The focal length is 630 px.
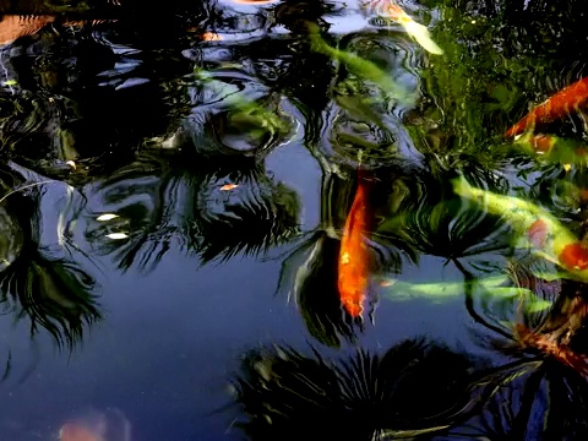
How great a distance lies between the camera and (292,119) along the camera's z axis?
2.55 metres

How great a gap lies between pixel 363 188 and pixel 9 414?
4.11 ft

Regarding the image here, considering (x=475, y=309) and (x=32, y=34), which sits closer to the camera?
(x=475, y=309)

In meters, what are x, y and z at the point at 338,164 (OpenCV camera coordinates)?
(0.16, -0.20, 2.29)

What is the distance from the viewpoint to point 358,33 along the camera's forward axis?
10.3 feet

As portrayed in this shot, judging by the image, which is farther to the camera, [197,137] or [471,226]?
[197,137]

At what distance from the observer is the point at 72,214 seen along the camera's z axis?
2.12 metres

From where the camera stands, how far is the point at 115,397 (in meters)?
1.60

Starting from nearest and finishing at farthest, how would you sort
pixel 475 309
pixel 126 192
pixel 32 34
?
pixel 475 309
pixel 126 192
pixel 32 34

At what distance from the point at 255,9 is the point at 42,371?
2.36 meters

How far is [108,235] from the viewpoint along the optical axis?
204 cm

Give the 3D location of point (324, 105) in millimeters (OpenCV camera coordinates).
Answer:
(126, -478, 2618)

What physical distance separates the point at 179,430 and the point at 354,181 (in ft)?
3.44

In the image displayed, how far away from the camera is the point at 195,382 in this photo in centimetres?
162

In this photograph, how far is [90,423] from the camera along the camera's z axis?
154 cm

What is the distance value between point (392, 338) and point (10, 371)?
1006 mm

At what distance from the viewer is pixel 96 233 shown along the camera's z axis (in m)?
2.05

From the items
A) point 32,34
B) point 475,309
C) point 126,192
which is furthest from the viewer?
point 32,34

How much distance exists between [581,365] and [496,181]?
0.78 m

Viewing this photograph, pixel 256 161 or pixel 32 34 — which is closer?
pixel 256 161

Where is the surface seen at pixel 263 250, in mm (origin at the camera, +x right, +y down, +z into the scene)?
(-92, 93, 1959)

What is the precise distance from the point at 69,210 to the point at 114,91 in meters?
0.80

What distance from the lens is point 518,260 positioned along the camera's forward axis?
188cm
